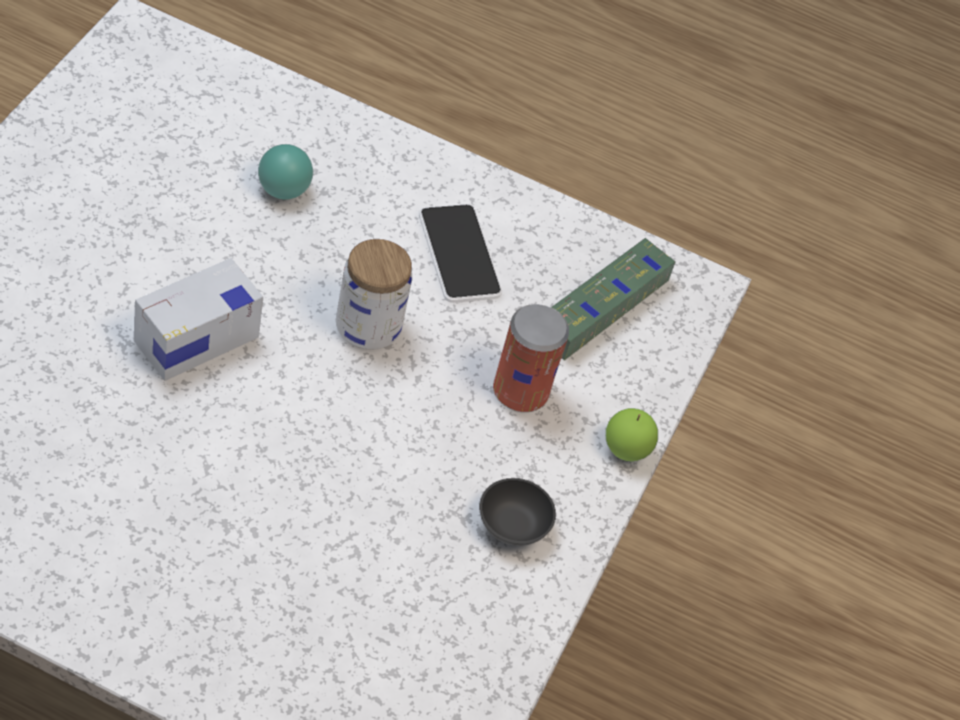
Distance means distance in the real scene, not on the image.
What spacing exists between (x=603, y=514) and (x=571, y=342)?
21.8 cm

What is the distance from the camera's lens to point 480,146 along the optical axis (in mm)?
3422

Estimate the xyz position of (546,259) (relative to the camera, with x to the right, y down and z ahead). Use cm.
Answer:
(8.1, -12.2, 231.8)

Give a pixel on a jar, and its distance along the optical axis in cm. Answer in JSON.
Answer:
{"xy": [374, 294], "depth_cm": 211.0}

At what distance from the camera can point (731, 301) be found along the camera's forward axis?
91.52 inches

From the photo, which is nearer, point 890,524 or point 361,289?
point 361,289

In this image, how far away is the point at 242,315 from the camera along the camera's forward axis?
2115mm

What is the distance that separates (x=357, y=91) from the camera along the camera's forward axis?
3.457 meters

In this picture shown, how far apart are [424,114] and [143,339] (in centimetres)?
142.9

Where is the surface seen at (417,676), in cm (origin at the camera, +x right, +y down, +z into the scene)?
(-6.4, 32.2, 193.7)

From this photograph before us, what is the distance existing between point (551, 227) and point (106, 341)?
0.570 meters

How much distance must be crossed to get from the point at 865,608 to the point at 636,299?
90.2 cm

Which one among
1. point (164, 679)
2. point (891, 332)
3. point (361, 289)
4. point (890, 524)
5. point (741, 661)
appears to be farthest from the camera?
point (891, 332)

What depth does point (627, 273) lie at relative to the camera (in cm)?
227.4

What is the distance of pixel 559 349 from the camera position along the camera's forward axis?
82.13 inches

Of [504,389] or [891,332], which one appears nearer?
[504,389]

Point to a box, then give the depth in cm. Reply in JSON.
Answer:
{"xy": [613, 293], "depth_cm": 225.1}

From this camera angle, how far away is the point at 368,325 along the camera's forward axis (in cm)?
214.7

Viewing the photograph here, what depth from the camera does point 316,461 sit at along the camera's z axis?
81.86 inches
